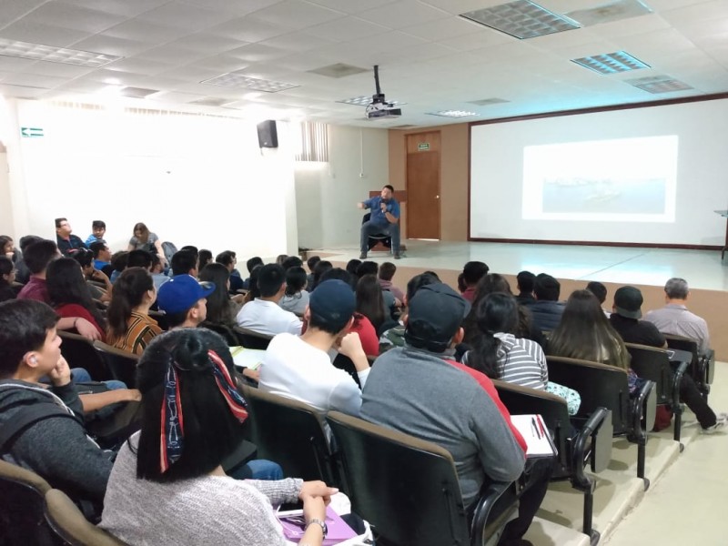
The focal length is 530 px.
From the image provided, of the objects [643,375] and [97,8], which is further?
[97,8]

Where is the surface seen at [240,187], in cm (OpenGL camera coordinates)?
(-238, 164, -1028)

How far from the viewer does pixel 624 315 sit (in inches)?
121

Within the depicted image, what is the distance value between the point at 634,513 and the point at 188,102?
25.9ft

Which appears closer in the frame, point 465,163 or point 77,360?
point 77,360

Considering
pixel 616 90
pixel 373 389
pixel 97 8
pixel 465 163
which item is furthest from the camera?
pixel 465 163

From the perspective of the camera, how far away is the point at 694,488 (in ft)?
8.42

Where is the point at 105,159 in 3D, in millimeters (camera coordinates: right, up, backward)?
(-4018, 1758, -8273)

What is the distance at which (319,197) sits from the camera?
1155 centimetres

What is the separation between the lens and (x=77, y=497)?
1.29m

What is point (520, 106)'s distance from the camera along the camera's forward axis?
9.24 meters

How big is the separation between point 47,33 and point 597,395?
5108 millimetres

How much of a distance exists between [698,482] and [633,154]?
800cm

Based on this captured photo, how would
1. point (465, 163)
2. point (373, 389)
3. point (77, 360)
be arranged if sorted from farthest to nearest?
point (465, 163) → point (77, 360) → point (373, 389)

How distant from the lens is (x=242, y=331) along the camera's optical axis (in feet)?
9.47

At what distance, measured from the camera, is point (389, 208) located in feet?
27.7

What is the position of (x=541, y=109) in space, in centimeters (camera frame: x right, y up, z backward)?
(324, 297, -970)

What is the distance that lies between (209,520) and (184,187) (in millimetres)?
9027

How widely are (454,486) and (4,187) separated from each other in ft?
26.7

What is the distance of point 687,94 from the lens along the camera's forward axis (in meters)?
8.42

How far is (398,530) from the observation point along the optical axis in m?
1.56

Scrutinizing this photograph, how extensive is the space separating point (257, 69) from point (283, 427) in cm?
538

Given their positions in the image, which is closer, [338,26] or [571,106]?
[338,26]
